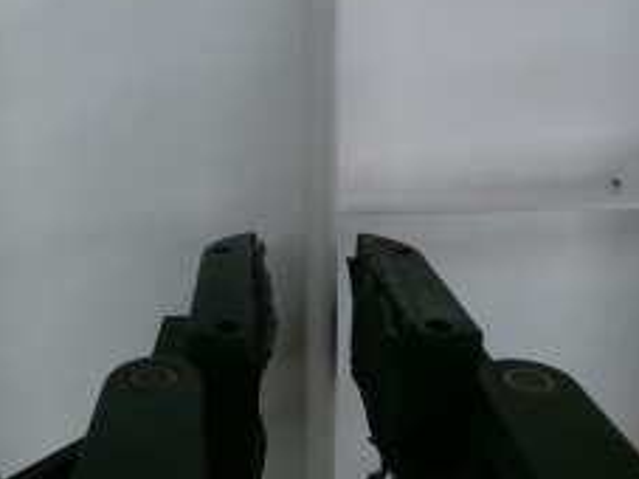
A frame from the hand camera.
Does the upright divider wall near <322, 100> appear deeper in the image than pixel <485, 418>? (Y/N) Y
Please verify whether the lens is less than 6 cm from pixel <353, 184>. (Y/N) N
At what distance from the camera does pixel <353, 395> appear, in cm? 13.0 cm
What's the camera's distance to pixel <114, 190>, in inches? 4.6 in
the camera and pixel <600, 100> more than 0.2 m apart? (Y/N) N
